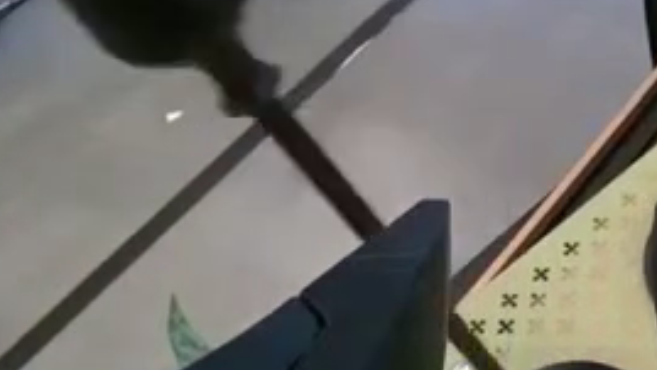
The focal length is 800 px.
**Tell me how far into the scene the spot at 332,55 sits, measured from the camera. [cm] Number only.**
206.7

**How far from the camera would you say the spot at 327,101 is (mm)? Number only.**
1964

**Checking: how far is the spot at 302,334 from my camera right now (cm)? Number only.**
7.1

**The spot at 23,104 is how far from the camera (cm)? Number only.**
242.0

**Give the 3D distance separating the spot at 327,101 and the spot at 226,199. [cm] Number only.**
33.4

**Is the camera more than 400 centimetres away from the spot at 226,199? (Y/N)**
N.

